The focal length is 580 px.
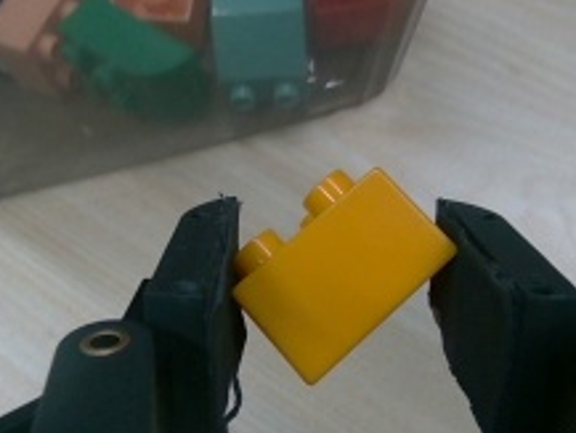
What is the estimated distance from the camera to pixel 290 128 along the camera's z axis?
0.729ft

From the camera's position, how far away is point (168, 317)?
7.3cm

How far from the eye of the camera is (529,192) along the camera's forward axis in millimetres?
208

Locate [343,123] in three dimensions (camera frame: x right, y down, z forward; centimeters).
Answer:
(2.2, -3.6, 22.2)

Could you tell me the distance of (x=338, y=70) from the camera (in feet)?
0.62

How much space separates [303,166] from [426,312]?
6.9 centimetres

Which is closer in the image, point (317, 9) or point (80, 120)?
point (317, 9)

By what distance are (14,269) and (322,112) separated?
0.415 ft

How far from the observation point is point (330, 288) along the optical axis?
8.7 cm

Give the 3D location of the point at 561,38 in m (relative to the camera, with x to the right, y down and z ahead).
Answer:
(0.110, -0.072, 0.230)

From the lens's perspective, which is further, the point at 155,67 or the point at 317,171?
the point at 317,171

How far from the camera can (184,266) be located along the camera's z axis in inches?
3.13

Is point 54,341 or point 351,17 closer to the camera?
point 351,17

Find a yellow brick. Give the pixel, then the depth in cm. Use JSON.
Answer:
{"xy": [341, 272], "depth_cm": 8.7}

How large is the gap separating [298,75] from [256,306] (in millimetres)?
114

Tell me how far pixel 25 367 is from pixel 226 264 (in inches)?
5.69

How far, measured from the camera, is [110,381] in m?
0.06

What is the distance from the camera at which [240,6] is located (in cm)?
14.1
